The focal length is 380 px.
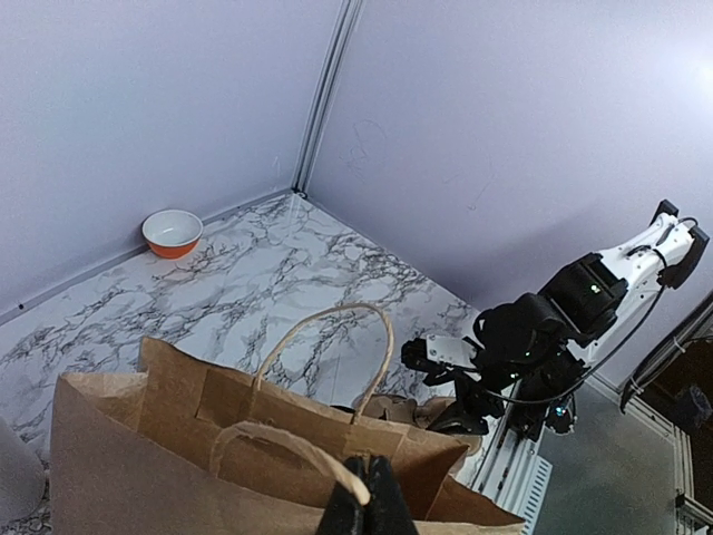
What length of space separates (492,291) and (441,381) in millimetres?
398

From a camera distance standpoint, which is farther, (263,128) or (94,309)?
(263,128)

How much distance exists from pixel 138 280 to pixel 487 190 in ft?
2.36

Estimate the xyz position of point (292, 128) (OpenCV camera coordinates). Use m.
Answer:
(-0.175, -0.360, 0.871)

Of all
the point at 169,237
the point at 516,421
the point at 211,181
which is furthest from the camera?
the point at 211,181

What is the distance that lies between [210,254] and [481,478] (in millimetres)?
630

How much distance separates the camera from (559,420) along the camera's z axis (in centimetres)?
63.3

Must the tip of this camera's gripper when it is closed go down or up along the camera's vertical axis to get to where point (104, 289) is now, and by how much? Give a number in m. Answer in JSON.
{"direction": "up", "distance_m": 0.028}

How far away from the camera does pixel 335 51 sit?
2.612 ft

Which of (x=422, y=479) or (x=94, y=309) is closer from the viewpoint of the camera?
(x=422, y=479)

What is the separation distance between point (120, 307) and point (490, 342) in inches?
22.03

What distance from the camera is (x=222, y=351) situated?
1.794 ft

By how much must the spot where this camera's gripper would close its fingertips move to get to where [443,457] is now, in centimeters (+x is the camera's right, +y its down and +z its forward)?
(5.8, 8.0, 15.6)

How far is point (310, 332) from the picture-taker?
631 millimetres

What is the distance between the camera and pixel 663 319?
639mm

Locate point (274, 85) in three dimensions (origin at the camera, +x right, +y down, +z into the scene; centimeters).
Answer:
(-19.3, -41.3, 73.5)

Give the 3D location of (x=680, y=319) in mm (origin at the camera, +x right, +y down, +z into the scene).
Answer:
(687, 96, 614)

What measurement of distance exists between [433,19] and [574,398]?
85.6 centimetres

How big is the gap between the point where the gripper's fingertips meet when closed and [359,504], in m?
0.02

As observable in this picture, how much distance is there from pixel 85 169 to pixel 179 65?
0.771ft

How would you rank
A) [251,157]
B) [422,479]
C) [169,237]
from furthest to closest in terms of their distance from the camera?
[251,157]
[169,237]
[422,479]

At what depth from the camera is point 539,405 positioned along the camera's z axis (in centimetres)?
62.8

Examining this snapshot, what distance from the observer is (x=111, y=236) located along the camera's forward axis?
59.4 cm

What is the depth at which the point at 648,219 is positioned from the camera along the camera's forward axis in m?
0.60

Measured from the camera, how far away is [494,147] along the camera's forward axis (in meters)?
0.72

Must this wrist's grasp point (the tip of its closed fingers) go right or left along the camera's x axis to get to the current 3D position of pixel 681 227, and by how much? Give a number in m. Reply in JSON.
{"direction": "right", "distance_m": 0.438}

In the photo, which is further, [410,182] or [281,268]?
[410,182]
